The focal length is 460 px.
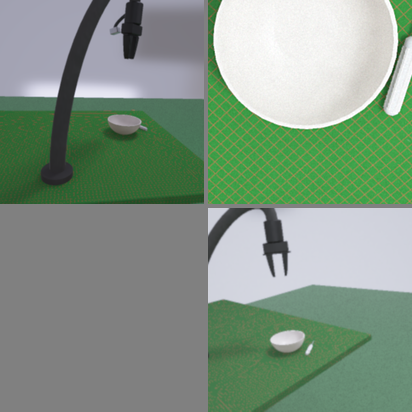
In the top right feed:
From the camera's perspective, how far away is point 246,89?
15.80 inches

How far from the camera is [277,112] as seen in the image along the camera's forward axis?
0.41 m

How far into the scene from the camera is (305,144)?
464 millimetres

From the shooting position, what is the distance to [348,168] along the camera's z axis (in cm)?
47.3

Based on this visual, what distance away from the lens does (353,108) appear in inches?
15.53

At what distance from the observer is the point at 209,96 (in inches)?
17.61

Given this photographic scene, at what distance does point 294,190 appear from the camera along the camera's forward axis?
0.48 meters

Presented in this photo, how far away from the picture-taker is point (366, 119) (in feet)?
1.49
